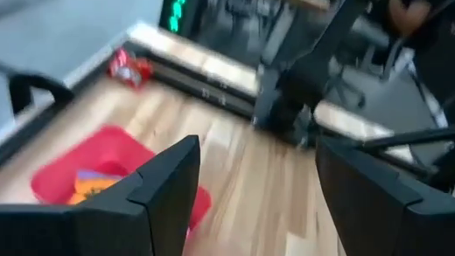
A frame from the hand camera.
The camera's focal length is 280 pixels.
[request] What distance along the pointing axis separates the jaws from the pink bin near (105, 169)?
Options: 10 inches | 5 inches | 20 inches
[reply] 10 inches
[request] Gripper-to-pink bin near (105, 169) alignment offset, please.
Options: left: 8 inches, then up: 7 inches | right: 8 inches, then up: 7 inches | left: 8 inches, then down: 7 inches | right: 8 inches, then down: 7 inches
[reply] left: 8 inches, then down: 7 inches
